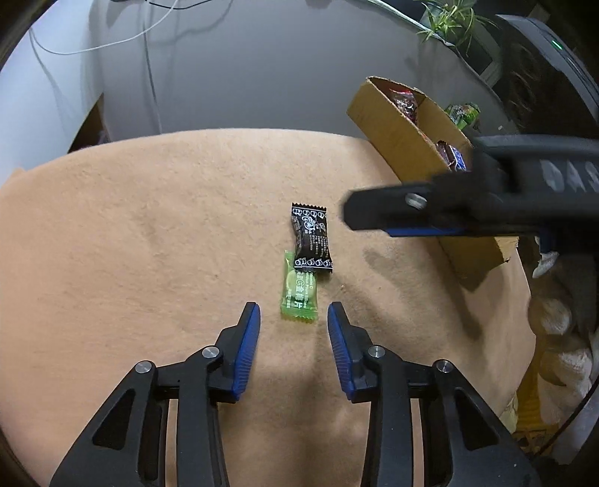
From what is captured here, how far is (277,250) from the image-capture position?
6.13 inches

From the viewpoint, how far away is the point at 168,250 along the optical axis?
0.13 meters

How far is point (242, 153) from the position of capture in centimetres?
18.0

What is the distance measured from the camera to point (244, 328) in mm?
92

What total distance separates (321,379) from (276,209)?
0.12 m

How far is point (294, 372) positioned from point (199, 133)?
0.20 meters

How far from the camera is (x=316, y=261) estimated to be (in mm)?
154

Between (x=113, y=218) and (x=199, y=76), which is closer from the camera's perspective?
(x=113, y=218)

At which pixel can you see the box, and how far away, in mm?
[407, 149], 200 mm

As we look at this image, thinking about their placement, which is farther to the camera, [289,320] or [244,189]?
[244,189]

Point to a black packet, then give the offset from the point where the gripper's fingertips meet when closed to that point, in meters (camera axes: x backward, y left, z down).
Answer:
(310, 239), offset (-0.026, -0.010, -0.041)

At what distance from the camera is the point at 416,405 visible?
0.449 feet

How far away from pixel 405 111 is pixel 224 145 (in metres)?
0.24

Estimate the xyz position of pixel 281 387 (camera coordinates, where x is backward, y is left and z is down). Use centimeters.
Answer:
(-12.1, 0.9, 8.4)

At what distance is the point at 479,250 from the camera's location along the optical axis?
17.2 centimetres

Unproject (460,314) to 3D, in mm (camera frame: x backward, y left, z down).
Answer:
(-189, -173, 68)

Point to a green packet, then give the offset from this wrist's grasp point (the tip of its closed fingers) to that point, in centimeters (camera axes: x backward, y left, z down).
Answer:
[299,290], offset (-1.4, -0.3, -0.9)

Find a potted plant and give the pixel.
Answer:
(449, 22)

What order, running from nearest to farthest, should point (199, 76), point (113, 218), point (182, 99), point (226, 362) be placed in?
point (226, 362) < point (113, 218) < point (199, 76) < point (182, 99)

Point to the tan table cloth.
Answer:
[149, 232]

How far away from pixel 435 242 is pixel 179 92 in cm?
62.9

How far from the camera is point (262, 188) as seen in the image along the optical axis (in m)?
0.17
